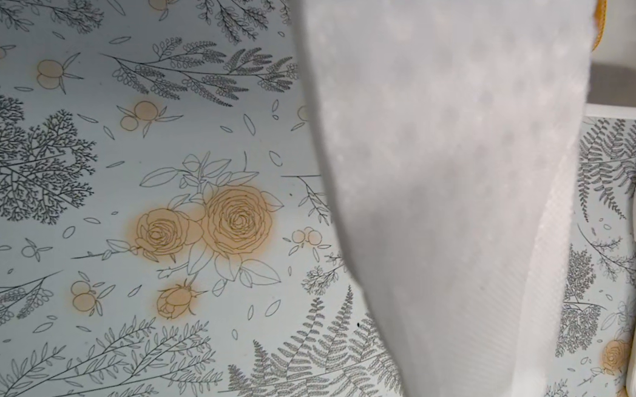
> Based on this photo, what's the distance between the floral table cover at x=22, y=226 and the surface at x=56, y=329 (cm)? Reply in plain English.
My estimate is 5.6 cm.
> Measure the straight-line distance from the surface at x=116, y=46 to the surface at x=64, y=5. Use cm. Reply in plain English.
I get 3.0 cm.
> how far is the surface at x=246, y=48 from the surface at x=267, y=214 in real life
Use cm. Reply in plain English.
It comes to 9.9 cm.
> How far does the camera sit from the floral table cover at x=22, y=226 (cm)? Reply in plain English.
Looks like 26.8 cm.
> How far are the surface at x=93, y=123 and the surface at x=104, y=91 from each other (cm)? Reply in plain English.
Best guess: 1.8 cm.
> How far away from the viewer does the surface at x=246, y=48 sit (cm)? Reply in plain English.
Roughly 27.9 cm.
